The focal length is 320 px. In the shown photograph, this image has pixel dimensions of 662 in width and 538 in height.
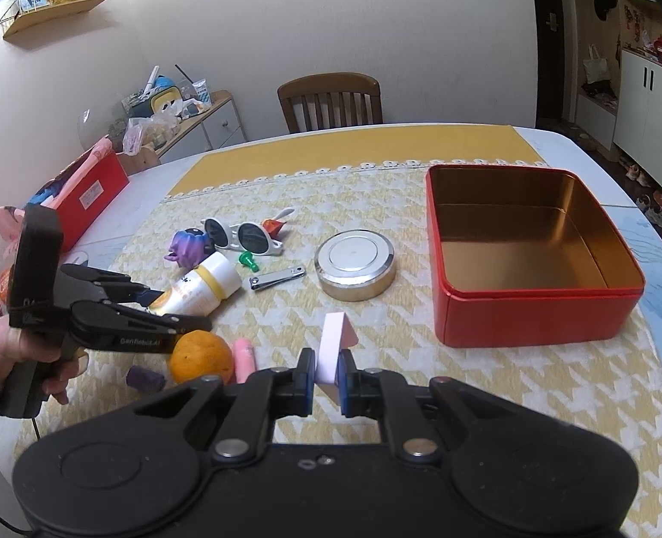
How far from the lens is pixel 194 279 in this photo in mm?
282

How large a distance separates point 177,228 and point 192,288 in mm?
226

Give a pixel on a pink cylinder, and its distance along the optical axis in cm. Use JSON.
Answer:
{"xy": [244, 358], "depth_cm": 24.7}

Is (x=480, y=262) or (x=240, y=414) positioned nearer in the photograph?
(x=240, y=414)

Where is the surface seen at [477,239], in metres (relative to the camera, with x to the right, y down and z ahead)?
(0.153, -0.032, 0.308)

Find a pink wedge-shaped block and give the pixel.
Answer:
(332, 349)

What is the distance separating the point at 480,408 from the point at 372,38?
127.2 cm

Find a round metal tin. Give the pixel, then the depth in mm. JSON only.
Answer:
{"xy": [356, 263], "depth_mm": 288}

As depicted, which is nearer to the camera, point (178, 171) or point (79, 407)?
point (79, 407)

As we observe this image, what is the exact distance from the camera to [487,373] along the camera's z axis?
211 millimetres

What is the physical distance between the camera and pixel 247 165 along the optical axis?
1.848ft

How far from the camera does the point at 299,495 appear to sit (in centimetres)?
4.3

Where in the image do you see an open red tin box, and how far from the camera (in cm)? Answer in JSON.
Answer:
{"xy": [540, 315], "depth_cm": 19.0}

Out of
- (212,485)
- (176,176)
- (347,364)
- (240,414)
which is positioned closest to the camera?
(212,485)

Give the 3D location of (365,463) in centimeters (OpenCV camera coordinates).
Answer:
(0.7, 3.6, 5.2)

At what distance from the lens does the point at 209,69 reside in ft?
3.544

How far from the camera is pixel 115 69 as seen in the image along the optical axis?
836 millimetres

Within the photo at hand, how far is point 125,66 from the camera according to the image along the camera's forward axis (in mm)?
884

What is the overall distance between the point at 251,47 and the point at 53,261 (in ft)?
4.060

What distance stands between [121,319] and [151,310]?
0.069 metres

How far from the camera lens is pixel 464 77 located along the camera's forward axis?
3.327 feet

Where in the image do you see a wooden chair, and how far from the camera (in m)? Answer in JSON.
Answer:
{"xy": [330, 100], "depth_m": 1.114}
